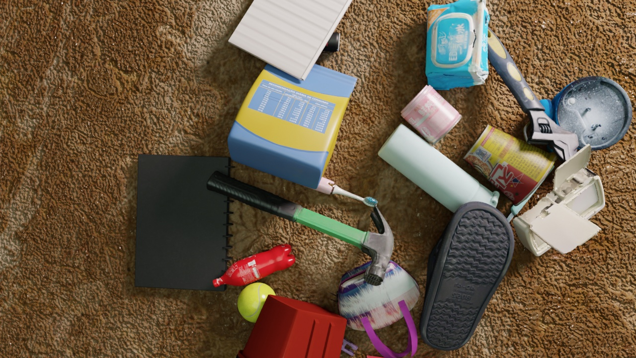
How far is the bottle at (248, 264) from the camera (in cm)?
76.9
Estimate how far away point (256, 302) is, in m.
0.732
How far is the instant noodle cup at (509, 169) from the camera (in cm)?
73.2
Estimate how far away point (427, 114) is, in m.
0.711
